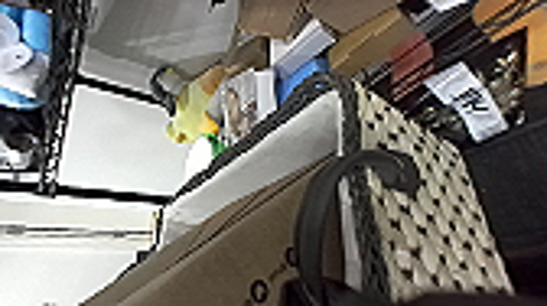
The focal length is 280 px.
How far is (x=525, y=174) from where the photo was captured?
0.725 meters

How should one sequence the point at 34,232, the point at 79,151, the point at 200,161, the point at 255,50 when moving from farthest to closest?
1. the point at 34,232
2. the point at 79,151
3. the point at 200,161
4. the point at 255,50

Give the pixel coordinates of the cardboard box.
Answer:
(236, 252)

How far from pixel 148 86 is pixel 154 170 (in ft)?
2.181

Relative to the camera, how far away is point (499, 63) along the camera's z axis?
0.475 metres

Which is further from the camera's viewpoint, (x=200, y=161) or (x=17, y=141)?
(x=200, y=161)

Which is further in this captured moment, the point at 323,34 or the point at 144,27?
the point at 144,27

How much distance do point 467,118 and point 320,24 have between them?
1.216 feet

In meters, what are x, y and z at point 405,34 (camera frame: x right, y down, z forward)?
(0.216, -0.188, 0.437)

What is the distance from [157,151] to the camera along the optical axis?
1.315m

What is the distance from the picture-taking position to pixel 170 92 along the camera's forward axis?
84.3cm

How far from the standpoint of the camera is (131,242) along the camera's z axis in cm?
287.0

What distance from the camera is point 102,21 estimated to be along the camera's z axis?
0.714 metres

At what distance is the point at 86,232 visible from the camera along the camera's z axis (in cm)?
264.0

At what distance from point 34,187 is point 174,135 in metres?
0.367

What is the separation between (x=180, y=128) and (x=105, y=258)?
2.494 meters

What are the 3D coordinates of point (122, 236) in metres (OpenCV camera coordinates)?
(-1.431, 0.804, 2.825)

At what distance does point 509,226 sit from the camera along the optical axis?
0.731 meters

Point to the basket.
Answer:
(415,213)
